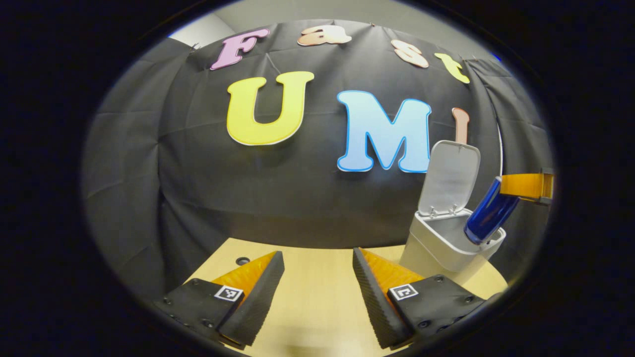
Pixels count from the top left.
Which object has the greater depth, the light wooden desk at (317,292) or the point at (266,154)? point at (266,154)
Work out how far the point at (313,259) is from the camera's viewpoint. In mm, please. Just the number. 562
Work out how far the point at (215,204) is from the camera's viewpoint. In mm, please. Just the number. 577
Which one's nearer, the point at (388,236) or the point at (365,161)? point at (365,161)
